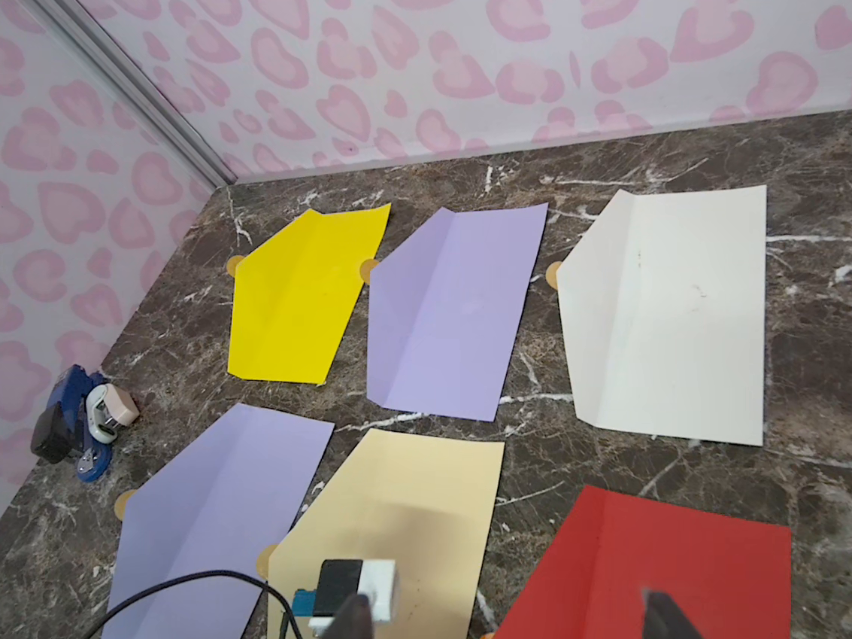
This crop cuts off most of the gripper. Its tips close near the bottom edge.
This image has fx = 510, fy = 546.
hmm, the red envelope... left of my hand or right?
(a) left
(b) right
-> b
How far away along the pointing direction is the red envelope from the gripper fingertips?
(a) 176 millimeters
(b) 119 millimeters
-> a
